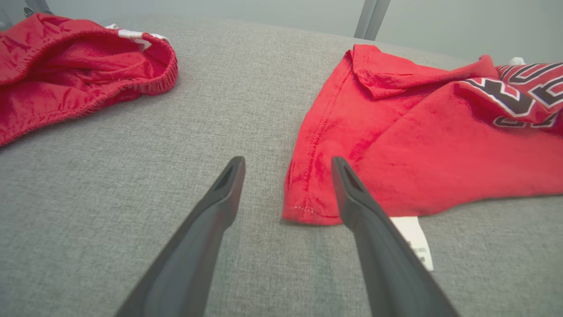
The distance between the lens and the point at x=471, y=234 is 0.133 metres.
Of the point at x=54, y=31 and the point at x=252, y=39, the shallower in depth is the point at x=54, y=31.
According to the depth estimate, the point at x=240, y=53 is 0.253 metres from the camera.
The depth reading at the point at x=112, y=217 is 0.120 metres.
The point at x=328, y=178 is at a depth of 0.145 metres.
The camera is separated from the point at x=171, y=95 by 0.189 metres.
